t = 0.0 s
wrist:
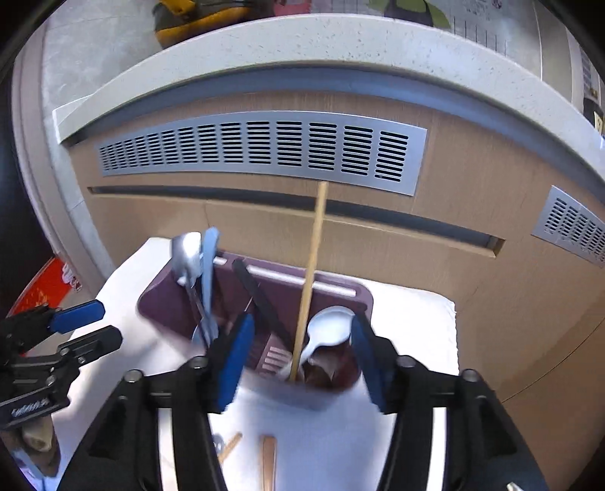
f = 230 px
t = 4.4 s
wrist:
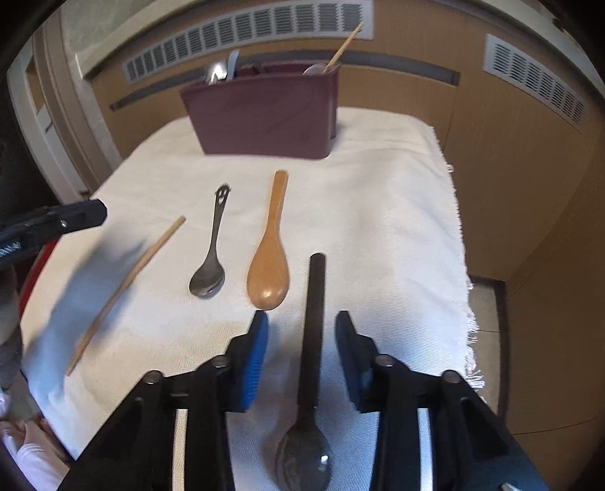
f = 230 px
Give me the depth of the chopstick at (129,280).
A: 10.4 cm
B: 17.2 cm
B

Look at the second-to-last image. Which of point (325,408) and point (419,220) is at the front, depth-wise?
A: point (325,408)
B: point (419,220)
A

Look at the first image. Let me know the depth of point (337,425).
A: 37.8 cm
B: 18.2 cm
B

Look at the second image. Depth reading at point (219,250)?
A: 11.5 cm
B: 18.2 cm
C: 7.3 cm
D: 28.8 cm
B

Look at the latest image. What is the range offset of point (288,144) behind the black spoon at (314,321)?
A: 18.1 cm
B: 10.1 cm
B

